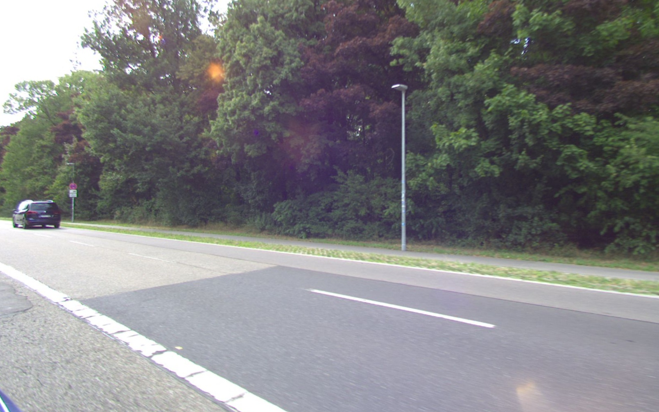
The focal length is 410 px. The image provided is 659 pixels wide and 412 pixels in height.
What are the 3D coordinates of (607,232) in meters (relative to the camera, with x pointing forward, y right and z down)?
(11.35, 7.64, 0.69)

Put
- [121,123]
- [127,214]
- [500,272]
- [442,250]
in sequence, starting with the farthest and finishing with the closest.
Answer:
[127,214] > [121,123] > [442,250] > [500,272]

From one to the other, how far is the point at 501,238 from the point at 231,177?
18161mm

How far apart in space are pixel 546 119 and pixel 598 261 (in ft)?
12.7

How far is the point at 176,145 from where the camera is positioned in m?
25.2

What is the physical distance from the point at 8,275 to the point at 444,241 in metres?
13.1

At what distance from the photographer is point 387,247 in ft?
47.6

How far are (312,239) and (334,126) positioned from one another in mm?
5303

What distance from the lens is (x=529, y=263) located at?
1050cm

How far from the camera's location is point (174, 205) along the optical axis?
27981 millimetres

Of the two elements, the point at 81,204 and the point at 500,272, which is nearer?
the point at 500,272

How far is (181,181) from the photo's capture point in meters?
27.7

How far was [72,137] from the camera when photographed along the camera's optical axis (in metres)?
43.5

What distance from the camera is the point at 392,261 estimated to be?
388 inches

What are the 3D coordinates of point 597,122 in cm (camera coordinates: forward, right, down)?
(1082, 707, -214)

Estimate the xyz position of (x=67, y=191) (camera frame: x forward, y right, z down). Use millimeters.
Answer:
(37523, -24207, -1313)

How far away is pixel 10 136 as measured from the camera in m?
61.4

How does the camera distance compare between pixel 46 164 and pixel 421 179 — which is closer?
pixel 421 179

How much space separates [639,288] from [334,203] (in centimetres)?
1326

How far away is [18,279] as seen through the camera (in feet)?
26.7

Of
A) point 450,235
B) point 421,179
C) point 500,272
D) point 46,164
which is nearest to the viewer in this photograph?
point 500,272

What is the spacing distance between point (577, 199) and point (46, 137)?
5229cm

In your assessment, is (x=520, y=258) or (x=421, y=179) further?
(x=421, y=179)
